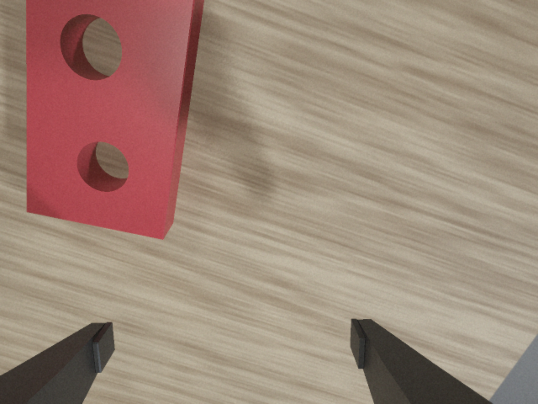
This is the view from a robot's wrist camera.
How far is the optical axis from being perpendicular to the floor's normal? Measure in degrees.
69°.
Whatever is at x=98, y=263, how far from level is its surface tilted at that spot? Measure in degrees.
0°.
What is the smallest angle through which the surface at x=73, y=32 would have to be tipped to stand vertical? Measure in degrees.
0°.
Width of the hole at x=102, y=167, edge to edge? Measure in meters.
0.02m.
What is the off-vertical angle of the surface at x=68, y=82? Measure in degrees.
90°.
